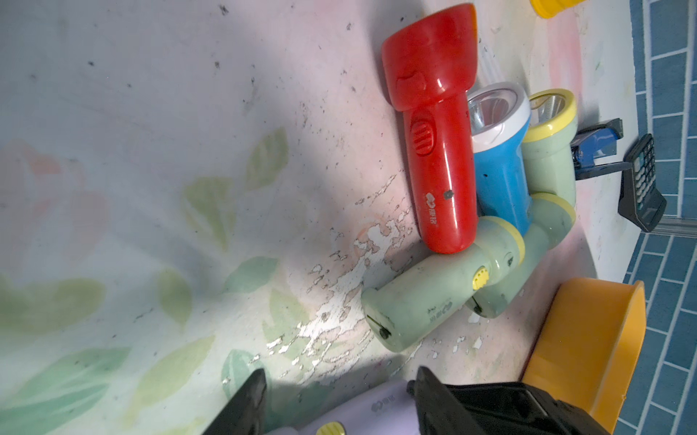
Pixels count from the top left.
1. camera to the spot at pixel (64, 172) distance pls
about 0.08 meters
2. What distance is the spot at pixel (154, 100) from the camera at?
about 0.09 meters
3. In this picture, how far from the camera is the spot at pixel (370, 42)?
about 0.13 meters
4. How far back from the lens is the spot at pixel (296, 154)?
about 0.12 meters
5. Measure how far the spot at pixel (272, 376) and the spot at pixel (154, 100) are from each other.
about 0.13 meters
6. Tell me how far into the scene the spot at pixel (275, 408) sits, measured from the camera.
about 0.14 meters
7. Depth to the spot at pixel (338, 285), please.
about 0.15 meters
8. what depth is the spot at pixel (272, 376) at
about 0.14 meters
